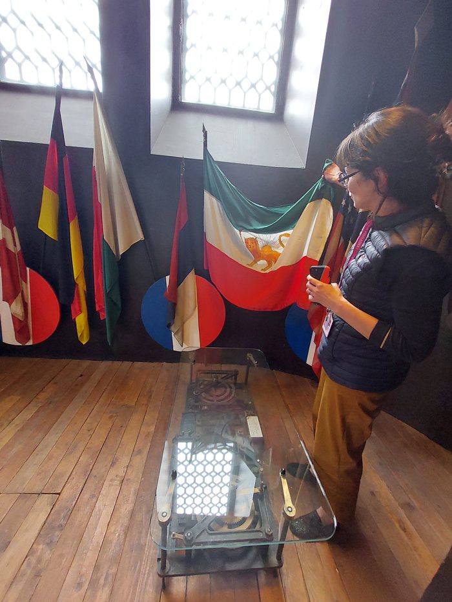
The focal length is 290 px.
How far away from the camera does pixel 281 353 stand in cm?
187

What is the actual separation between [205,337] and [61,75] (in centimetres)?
145

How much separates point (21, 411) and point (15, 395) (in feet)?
0.51

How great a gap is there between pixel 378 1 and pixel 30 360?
8.45 ft

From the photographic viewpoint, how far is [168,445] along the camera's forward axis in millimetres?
1010

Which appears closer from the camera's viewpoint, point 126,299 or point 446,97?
point 446,97

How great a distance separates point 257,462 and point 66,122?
189 centimetres

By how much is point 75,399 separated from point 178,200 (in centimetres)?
121

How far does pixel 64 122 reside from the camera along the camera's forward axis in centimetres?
158

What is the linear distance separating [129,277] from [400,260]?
4.76ft

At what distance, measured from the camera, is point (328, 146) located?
1.51m

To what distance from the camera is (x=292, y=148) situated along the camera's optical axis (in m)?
1.66

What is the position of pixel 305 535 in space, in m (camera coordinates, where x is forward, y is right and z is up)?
(0.76, 0.21, -0.61)

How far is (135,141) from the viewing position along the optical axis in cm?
152

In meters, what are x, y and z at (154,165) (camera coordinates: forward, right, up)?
(1.57, -0.38, 0.73)

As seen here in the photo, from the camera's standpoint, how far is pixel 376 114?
69 cm

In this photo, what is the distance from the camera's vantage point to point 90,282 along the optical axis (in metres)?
1.76

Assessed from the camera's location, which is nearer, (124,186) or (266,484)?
(266,484)

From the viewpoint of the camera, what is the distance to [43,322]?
1730mm

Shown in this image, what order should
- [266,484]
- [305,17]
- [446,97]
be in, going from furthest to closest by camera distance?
[305,17] → [446,97] → [266,484]

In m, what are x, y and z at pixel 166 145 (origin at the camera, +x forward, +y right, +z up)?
(1.60, -0.32, 0.85)

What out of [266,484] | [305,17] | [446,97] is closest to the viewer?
[266,484]

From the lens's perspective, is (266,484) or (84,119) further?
(84,119)
